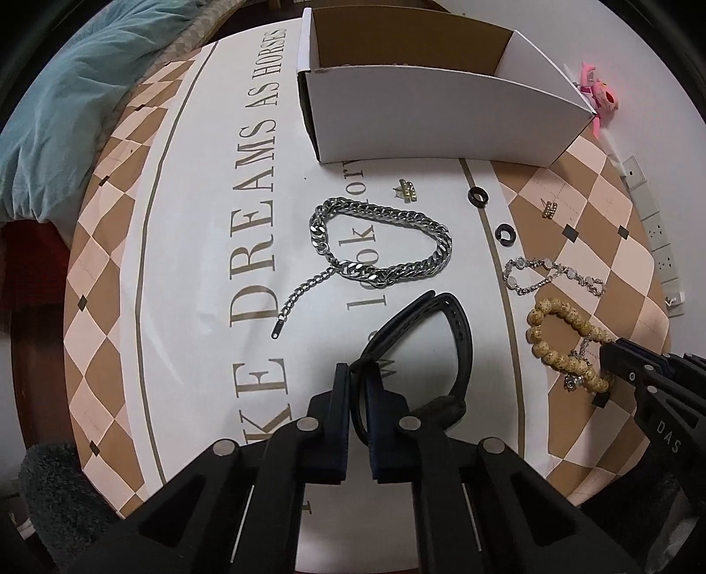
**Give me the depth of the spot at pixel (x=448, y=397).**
0.123 meters.

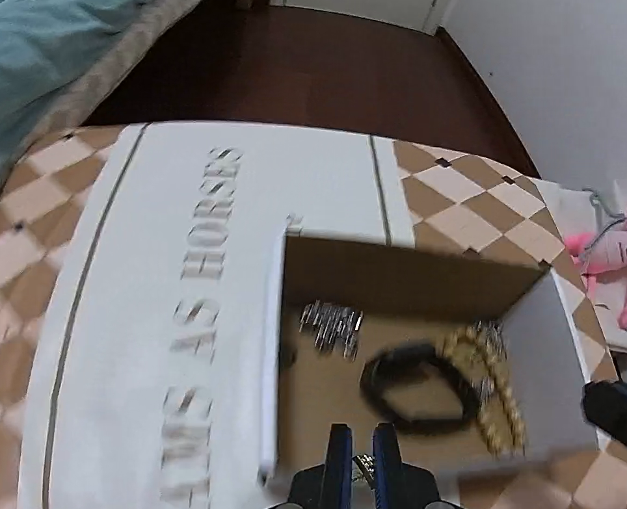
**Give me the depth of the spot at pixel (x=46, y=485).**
0.162 meters.

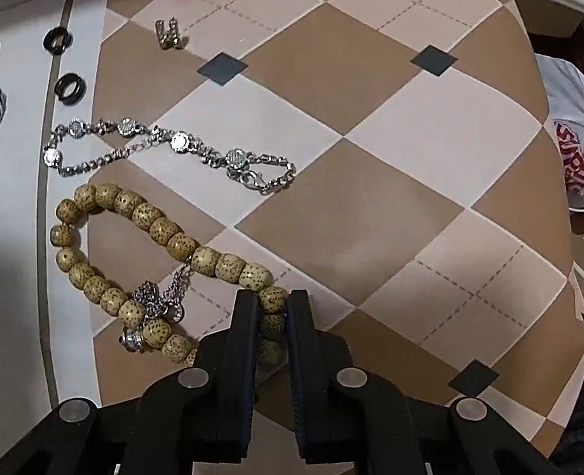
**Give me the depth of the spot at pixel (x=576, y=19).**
0.466 meters.

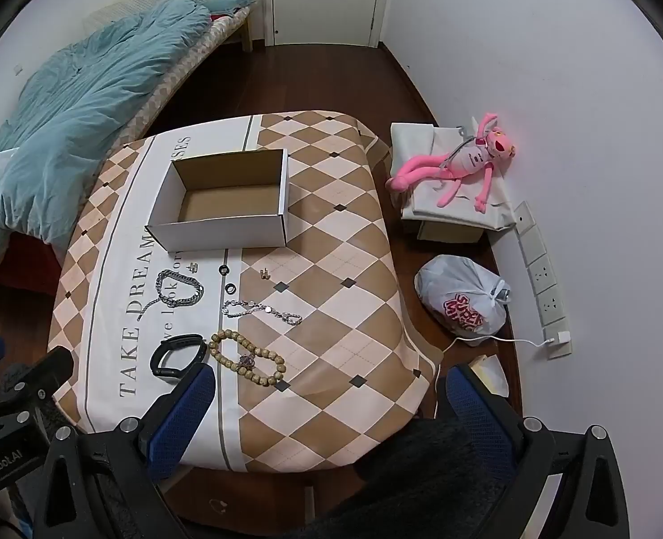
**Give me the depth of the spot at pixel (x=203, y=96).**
1.294 meters.

